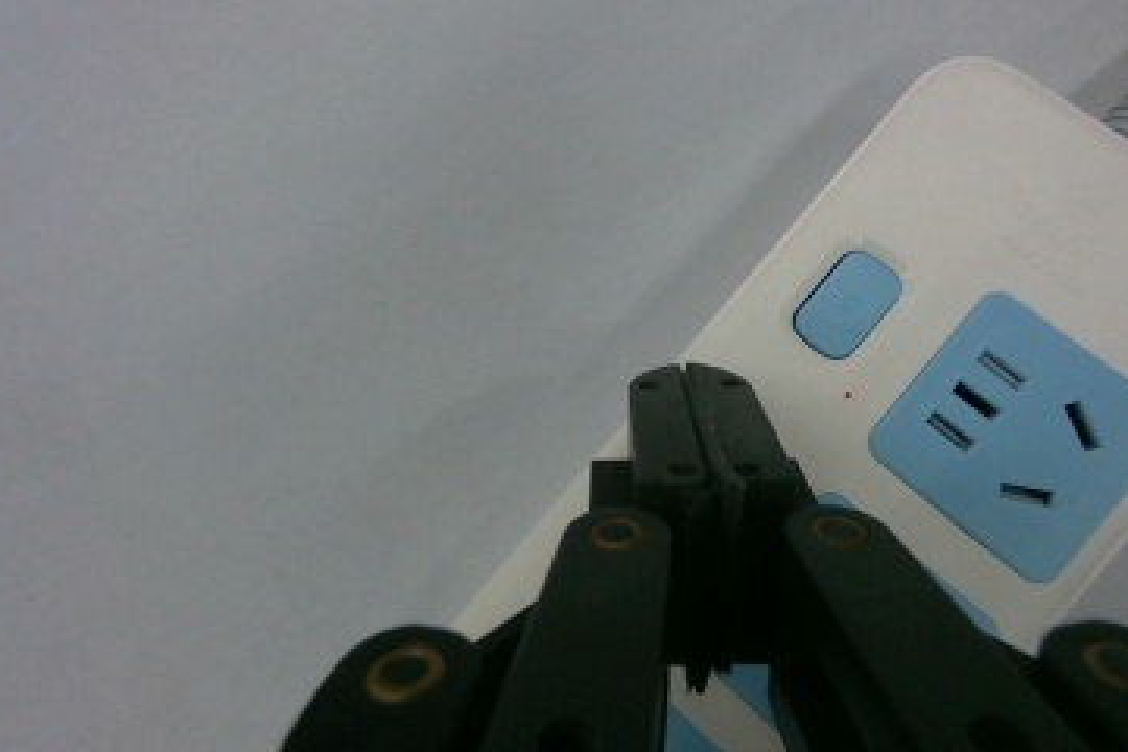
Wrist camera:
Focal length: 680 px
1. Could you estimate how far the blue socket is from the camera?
10.6 cm.
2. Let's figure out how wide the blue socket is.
3.4 cm.
